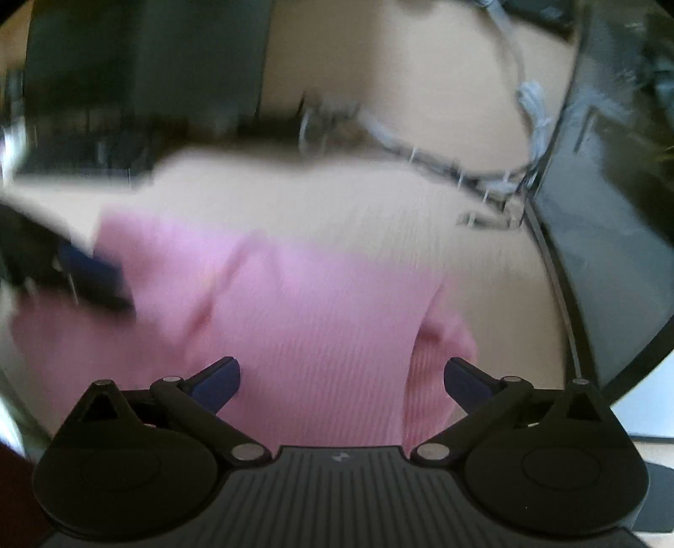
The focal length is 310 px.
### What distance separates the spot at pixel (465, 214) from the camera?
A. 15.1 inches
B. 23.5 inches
A

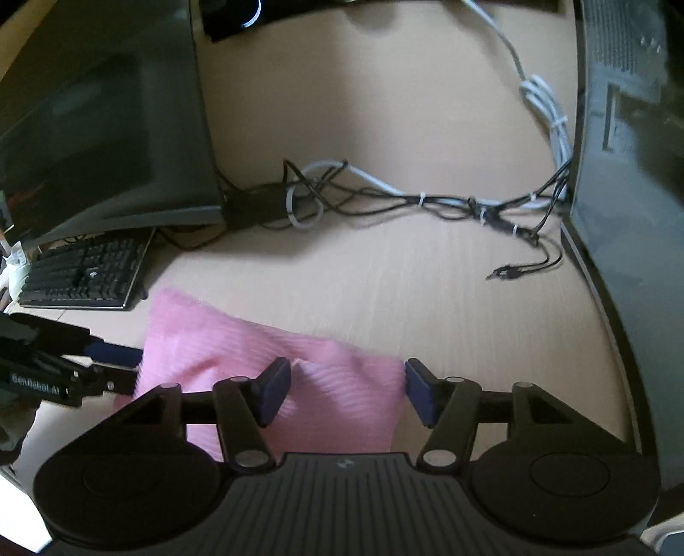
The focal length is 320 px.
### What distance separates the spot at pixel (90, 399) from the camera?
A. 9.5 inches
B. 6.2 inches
A

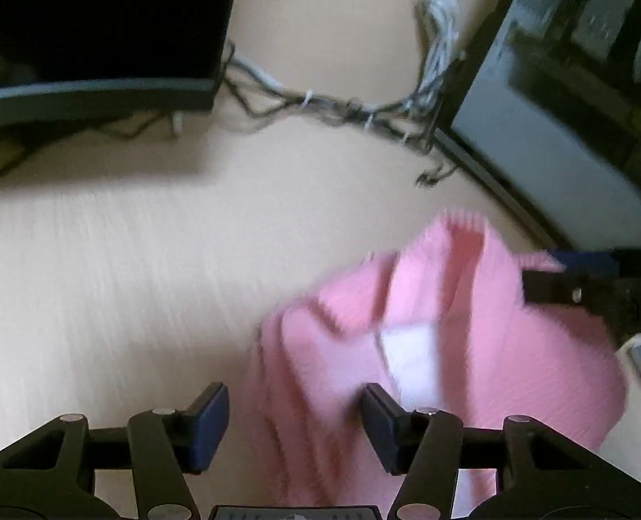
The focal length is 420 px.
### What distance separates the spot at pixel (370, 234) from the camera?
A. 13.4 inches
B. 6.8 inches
A

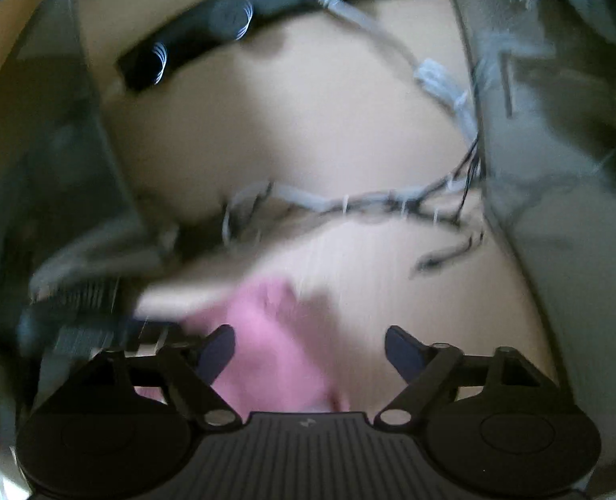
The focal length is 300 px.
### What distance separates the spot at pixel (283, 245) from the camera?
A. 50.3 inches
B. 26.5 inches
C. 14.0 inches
C

